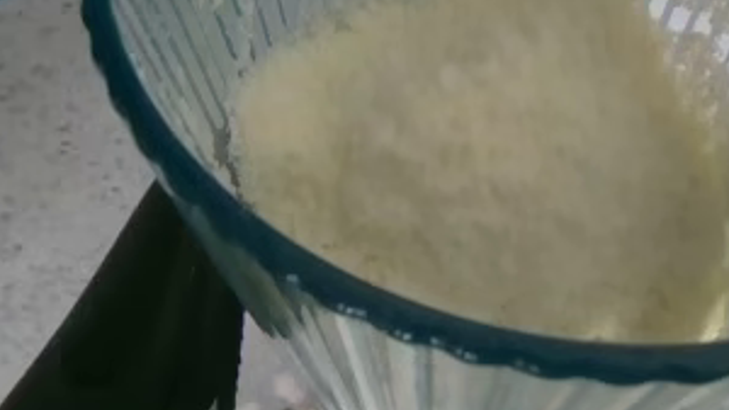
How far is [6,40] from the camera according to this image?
242 millimetres

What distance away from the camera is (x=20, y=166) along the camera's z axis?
0.938ft

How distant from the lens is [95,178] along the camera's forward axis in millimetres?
314

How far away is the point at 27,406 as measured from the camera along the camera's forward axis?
7.9 centimetres

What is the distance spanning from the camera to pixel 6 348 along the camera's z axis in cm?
36.7

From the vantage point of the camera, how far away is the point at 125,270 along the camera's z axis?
0.091 m

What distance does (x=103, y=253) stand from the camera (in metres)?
0.354
